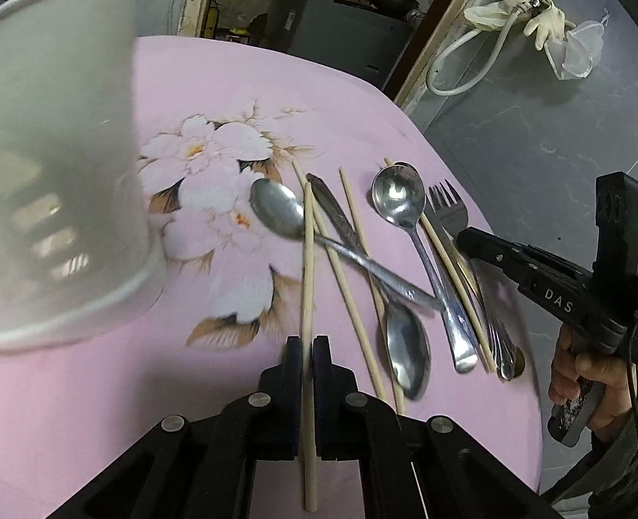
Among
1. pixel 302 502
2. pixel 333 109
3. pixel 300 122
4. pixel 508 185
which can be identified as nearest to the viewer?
pixel 302 502

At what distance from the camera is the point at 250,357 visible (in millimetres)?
118

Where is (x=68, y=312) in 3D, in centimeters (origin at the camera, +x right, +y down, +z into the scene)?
(-10.0, 2.0, 7.6)

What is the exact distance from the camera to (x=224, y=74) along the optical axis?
9.93 inches

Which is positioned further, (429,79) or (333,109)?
(429,79)

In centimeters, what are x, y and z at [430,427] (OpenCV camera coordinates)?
(3.1, 4.4, 6.0)

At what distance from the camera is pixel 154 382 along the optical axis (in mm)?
95

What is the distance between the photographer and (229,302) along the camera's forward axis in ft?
0.416

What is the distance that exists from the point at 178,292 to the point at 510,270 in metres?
0.204

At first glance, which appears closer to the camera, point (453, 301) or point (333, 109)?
point (453, 301)

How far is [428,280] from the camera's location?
0.186m

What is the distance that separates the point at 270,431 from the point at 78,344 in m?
0.100

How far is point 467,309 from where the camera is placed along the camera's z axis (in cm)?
17.7

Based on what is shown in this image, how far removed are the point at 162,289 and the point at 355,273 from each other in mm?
110

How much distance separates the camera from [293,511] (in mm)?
83

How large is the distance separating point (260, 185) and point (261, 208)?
0.063 ft

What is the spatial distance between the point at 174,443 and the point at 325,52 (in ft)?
4.036

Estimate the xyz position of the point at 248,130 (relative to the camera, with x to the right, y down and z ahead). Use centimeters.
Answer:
(-5.6, -10.7, 20.7)

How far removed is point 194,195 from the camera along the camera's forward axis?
0.154 m

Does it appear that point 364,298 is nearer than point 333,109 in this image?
Yes

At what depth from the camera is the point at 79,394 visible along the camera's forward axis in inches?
2.99

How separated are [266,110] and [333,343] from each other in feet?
0.702

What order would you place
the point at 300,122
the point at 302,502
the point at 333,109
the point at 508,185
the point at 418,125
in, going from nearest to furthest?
the point at 302,502 → the point at 300,122 → the point at 333,109 → the point at 508,185 → the point at 418,125
